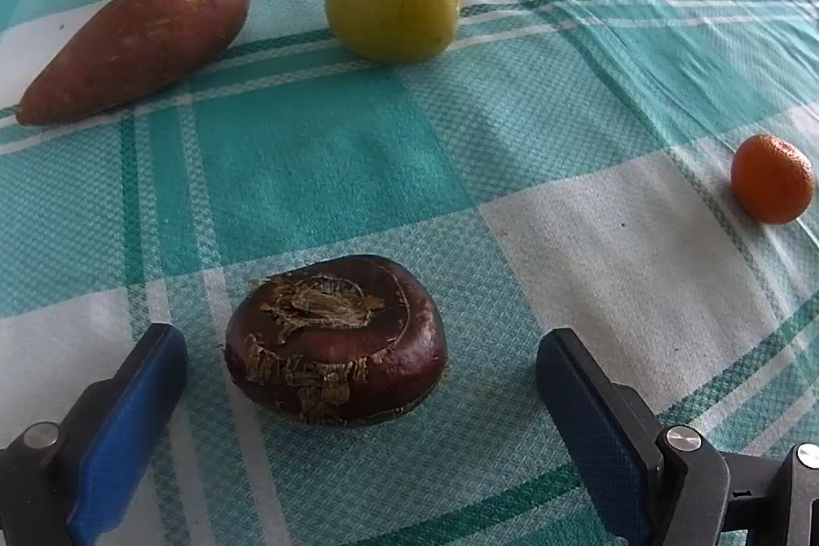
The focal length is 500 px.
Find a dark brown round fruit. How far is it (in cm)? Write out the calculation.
Location: (344, 341)
Endpoints: (229, 370), (440, 321)
Span in the image = √((440 − 229)² + (370 − 321)²) = 217 px
True span ≈ 4.3 cm
Distance = focal length × true span ÷ span in the image = 500 × 4.3 ÷ 217 = 9.9 cm
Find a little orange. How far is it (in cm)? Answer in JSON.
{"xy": [773, 182], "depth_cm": 12.3}
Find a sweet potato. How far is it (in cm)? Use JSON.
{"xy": [171, 24], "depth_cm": 15.0}
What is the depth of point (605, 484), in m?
0.071
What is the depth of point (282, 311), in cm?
9.7
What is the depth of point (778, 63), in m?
0.201
